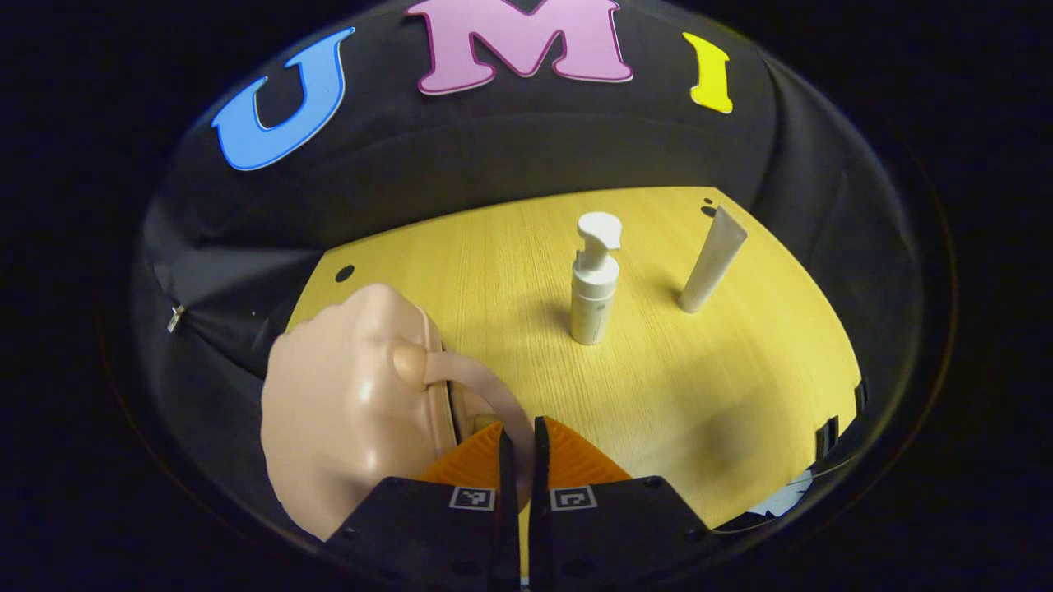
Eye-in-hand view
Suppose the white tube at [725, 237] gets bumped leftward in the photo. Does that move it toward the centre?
yes
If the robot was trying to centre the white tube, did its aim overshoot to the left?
yes
